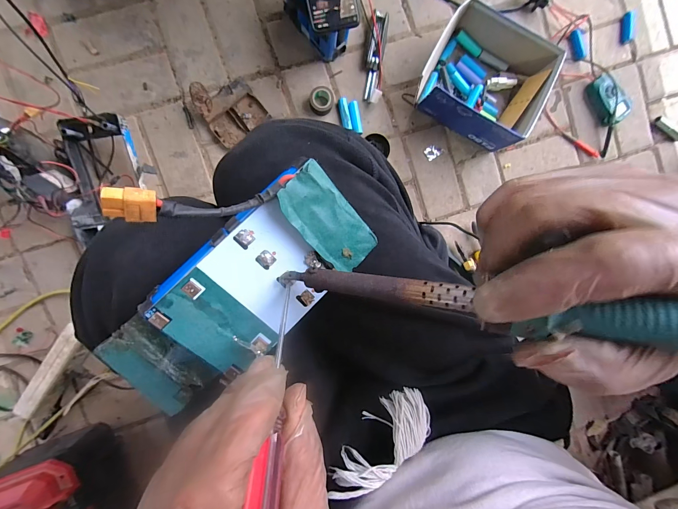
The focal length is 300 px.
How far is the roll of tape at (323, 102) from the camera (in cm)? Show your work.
Edge pixels: (321, 85), (321, 116)
Actual size ≈ 6.3 cm
Apparent size = 116 - 85 = 31 px
Depth = focal length * actual size / apparent size = 300 * 6.3 / 31 = 61.0 cm
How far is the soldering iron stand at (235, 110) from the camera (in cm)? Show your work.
Edge pixels: (191, 82), (238, 143)
Actual size ≈ 15.0 cm
Apparent size = sqrt((238 - 191)^2 + (143 - 82)^2) = 77 px
Depth = focal length * actual size / apparent size = 300 * 15.0 / 77 = 58.4 cm
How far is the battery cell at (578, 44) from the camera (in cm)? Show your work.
Edge pixels: (575, 29), (582, 60)
Actual size ≈ 7.3 cm
Apparent size = sqrt((582 - 575)^2 + (60 - 29)^2) = 32 px
Depth = focal length * actual size / apparent size = 300 * 7.3 / 32 = 68.4 cm
